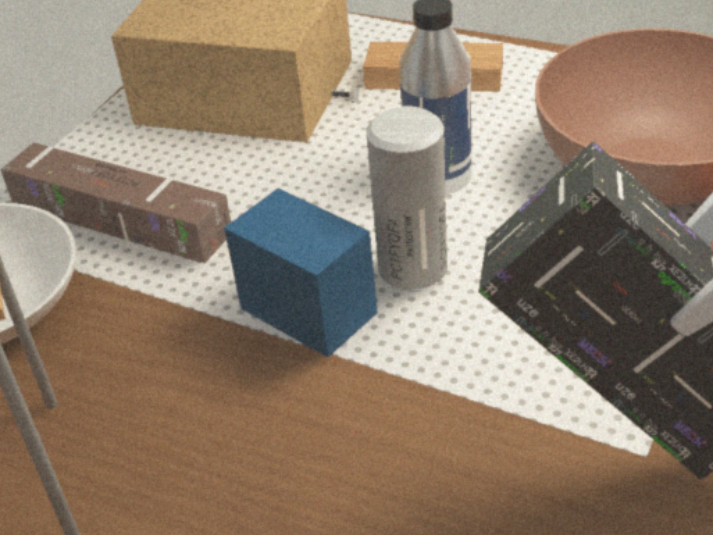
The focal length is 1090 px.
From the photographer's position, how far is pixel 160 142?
3.251ft

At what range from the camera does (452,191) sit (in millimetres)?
900

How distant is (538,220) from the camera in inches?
22.92

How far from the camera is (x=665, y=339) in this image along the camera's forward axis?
0.580m

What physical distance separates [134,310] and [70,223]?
5.10 inches

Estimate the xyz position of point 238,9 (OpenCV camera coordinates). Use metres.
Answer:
(-0.105, -0.230, 0.972)

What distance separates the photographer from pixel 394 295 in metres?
0.815

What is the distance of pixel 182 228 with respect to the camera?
0.842 m

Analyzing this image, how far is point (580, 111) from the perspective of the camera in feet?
3.052

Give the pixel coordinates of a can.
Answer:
[409,196]

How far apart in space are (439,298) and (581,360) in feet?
0.733

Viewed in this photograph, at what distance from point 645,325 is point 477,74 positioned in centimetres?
47.3

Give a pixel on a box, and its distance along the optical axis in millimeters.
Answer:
(235, 50), 927 millimeters

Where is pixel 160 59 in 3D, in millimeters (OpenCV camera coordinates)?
(-171, -182, 955)

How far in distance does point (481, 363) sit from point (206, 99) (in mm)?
375

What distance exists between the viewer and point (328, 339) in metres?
0.762

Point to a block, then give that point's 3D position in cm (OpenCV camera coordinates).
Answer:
[303,270], at (-3.5, 0.2, 72.7)
